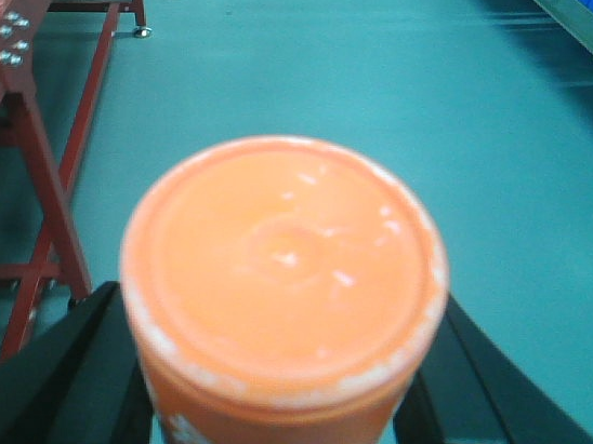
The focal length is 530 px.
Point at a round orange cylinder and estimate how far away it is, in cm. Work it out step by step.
Pixel: (286, 263)
Edge pixels: (121, 290), (447, 290)
Size in the image = 447 − 121 = 326 px
Actual size ≈ 5.2 cm
Distance from the camera = focal length × actual size ÷ size in the image = 530 × 5.2 ÷ 326 = 8.5 cm
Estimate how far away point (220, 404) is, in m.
0.07
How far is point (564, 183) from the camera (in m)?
1.67
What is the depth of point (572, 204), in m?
1.60
